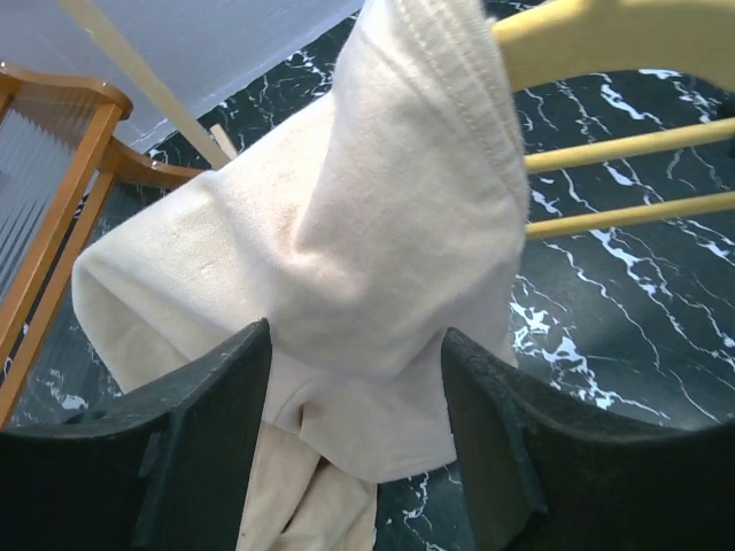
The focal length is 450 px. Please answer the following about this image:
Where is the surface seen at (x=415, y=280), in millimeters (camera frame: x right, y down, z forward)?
(17, 1, 134)

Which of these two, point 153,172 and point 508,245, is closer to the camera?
point 508,245

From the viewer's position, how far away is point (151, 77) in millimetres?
282

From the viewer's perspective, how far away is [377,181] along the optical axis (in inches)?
4.63

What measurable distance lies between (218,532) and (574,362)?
1.160ft

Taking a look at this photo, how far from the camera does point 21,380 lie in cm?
46.7

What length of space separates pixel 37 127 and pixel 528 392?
0.46 m

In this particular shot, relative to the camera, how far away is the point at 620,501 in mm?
51

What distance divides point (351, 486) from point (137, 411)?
0.31 metres

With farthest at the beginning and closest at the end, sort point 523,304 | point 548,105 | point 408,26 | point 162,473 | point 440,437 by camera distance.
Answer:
1. point 548,105
2. point 523,304
3. point 440,437
4. point 408,26
5. point 162,473

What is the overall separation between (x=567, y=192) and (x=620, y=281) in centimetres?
9.6

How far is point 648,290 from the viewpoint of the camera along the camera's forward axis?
0.38 meters

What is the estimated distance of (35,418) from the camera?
18.46 inches

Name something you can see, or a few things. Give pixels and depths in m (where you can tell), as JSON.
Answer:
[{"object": "shirt", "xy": [368, 253], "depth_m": 0.128}, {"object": "hanger", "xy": [609, 40]}]

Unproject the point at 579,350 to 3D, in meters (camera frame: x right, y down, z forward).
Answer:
(0.187, 0.061, 0.379)

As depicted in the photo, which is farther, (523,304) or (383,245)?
(523,304)

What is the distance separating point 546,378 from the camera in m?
0.38

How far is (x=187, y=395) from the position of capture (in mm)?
85
